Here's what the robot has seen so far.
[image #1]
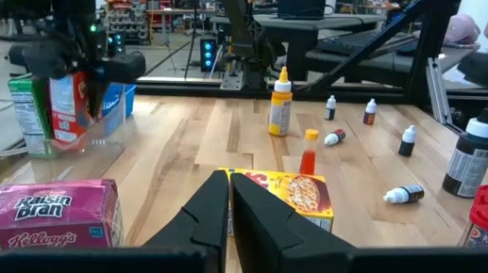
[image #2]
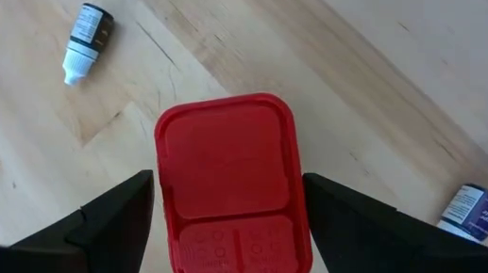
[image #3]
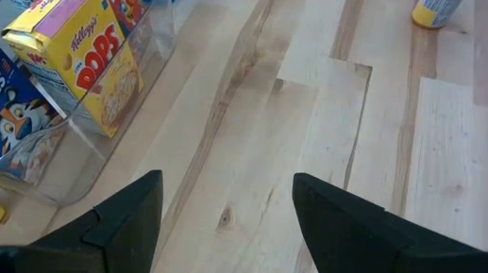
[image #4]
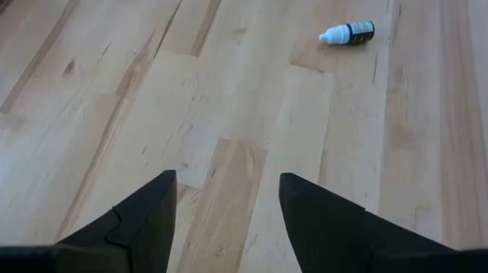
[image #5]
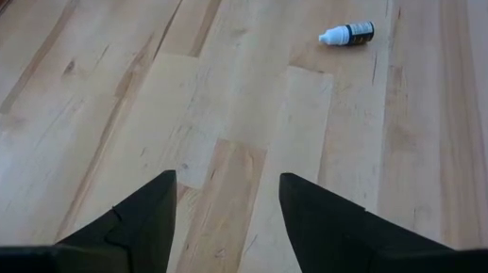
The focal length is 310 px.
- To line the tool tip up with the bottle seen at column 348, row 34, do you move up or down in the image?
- up
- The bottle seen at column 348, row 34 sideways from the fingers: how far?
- right 5 inches
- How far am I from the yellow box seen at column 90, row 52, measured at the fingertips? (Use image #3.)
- 7 inches
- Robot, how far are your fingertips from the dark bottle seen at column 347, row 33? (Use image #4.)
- 10 inches
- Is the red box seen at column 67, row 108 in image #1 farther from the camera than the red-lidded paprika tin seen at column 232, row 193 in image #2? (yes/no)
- yes
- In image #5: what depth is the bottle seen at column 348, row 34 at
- 11 inches
